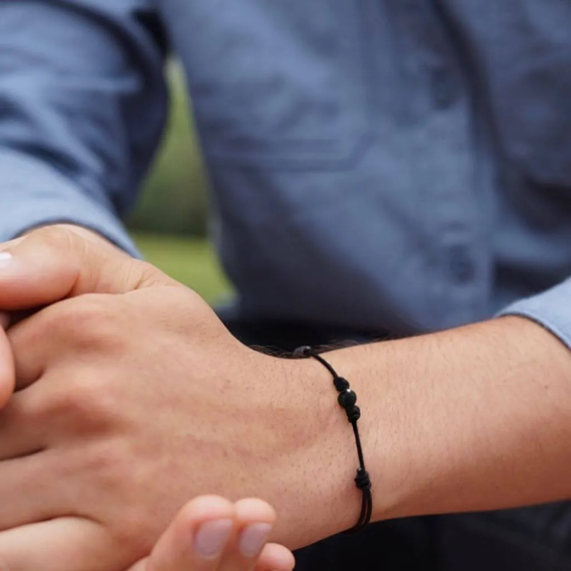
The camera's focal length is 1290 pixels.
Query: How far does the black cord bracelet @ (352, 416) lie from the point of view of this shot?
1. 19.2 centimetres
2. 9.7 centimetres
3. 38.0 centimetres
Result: 3.
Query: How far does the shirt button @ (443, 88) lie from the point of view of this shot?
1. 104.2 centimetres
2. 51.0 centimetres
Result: 2.
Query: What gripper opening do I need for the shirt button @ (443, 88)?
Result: 1.0 centimetres
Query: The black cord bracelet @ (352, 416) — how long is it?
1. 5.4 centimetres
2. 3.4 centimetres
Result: 1.
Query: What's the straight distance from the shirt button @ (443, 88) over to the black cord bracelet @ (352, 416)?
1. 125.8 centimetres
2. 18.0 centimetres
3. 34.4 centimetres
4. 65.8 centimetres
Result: 2.
